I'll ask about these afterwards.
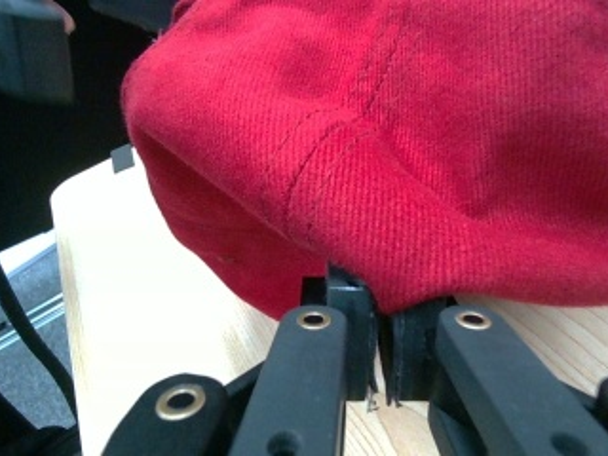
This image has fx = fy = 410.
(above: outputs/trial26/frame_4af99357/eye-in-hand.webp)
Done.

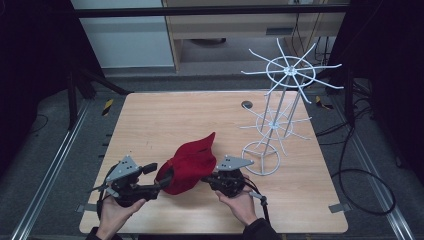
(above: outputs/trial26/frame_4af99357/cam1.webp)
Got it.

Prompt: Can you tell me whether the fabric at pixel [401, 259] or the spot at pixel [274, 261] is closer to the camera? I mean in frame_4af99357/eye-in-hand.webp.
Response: Pretty sure it's the fabric at pixel [401, 259].

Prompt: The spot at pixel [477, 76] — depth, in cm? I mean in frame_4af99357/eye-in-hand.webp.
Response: The depth is 8.4 cm.

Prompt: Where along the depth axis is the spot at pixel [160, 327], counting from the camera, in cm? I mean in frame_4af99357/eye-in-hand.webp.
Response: About 25.0 cm from the camera.

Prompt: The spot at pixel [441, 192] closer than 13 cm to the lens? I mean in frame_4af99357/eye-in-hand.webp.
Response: Yes.

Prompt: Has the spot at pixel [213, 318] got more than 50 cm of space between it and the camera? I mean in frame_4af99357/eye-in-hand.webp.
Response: No.

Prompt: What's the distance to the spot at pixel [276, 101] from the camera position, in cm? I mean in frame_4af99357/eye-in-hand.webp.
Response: The depth is 8.9 cm.

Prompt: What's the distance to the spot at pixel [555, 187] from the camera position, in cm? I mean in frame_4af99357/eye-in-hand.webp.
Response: I'd say 8.6 cm.

